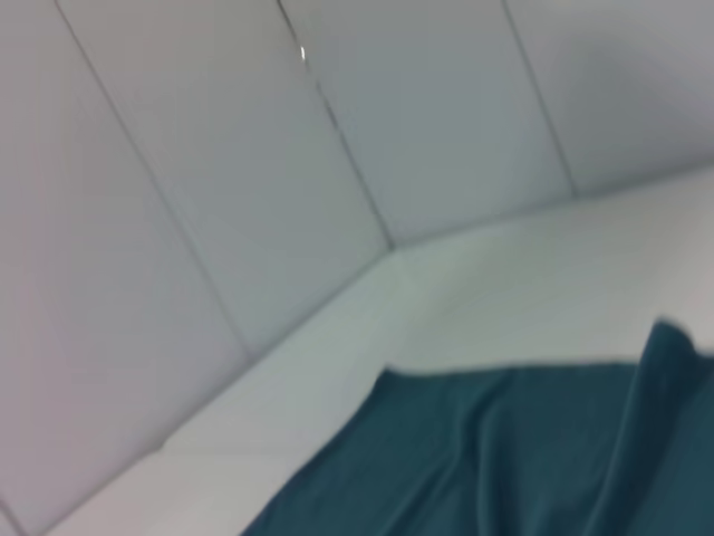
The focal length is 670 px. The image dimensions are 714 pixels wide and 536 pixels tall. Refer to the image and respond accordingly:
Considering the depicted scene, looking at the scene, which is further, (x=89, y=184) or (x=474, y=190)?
(x=474, y=190)

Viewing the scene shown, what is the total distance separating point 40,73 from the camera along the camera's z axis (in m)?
0.91

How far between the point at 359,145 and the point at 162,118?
1.229ft

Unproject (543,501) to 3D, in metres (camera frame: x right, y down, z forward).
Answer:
(0.116, 0.148, 0.436)

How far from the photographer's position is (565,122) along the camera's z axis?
1.00 metres

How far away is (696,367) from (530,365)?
15.7cm

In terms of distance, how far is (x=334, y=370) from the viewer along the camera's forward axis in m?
0.86

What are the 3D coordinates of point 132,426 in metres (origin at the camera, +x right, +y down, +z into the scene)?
(-0.313, 0.209, 0.922)

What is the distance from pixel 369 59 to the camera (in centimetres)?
114.9

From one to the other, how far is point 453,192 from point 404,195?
10.8 centimetres

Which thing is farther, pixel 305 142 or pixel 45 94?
pixel 305 142

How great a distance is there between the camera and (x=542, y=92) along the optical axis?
1000mm

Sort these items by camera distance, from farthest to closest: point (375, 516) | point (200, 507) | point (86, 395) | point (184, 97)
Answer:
1. point (184, 97)
2. point (86, 395)
3. point (200, 507)
4. point (375, 516)

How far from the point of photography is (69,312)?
89.0 centimetres

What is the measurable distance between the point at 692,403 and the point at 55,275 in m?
0.76

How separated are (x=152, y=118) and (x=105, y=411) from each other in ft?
1.40

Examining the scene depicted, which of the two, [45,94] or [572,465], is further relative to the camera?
[45,94]

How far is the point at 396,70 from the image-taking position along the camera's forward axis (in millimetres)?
1129

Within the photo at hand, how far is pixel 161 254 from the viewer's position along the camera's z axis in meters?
0.99

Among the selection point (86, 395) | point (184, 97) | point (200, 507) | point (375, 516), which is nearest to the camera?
point (375, 516)

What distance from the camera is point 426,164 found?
1.18 m

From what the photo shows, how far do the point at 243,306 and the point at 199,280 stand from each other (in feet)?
0.29

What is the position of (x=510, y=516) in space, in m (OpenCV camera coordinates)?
(0.094, 0.157, 0.436)
